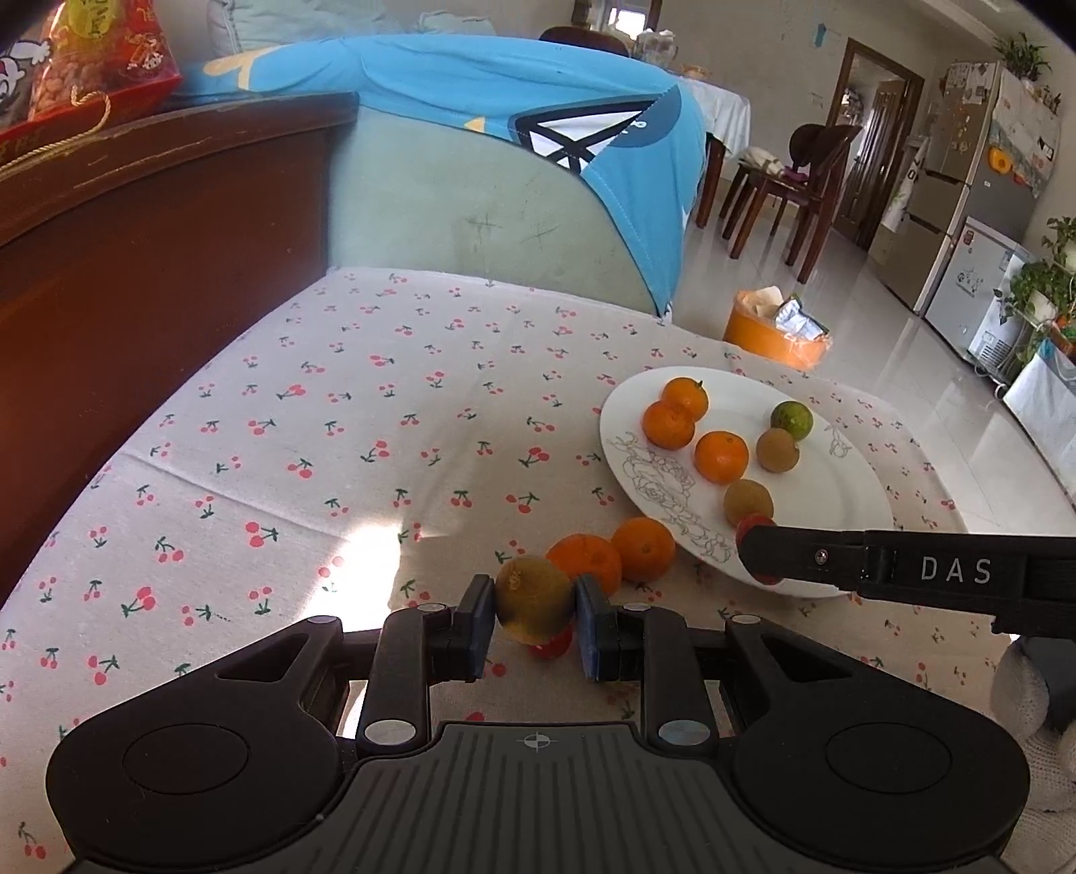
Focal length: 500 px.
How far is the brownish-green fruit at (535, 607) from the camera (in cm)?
14.4
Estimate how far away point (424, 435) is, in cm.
27.3
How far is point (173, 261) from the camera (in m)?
0.228
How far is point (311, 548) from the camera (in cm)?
20.5
